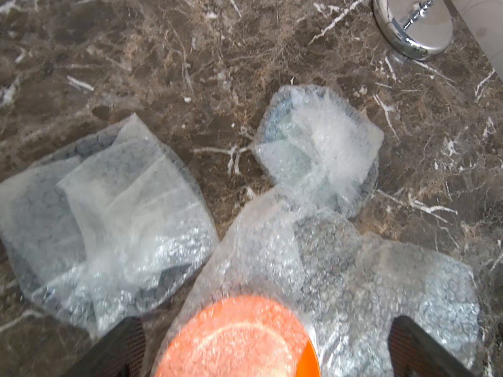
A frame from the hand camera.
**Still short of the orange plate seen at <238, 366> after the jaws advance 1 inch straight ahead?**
yes

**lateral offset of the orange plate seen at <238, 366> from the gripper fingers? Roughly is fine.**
left 1 inch

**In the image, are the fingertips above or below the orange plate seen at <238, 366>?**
above

